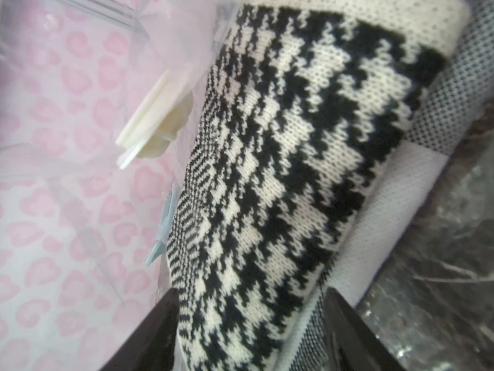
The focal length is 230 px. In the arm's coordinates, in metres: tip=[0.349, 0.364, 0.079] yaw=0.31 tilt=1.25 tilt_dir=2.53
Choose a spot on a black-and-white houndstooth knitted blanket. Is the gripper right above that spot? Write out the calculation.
Black-and-white houndstooth knitted blanket: at (340, 43)
Going straight down, the gripper lands at: (293, 299)
Error right in the picture ≈ 0.055 m
Error up in the picture ≈ 0.085 m
Picture right, in the arm's axes = (cos(yaw), sin(yaw)) = (cos(0.31), sin(0.31)) = (0.952, 0.305)
Picture up, in the arm's axes = (-sin(yaw), cos(yaw)) = (-0.305, 0.952)
Move = error right × picture right + error up × picture up = 0.055 × (0.952, 0.305) + 0.085 × (-0.305, 0.952) = (0.026, 0.098) m
Goal = tip + move = (0.349, 0.364) + (0.026, 0.098) = (0.375, 0.462) m
Distance to move = √(0.026² + 0.098²) = 0.101 m
Lined up (within 0.02 m)? 0.101 ≥ 0.02, so no
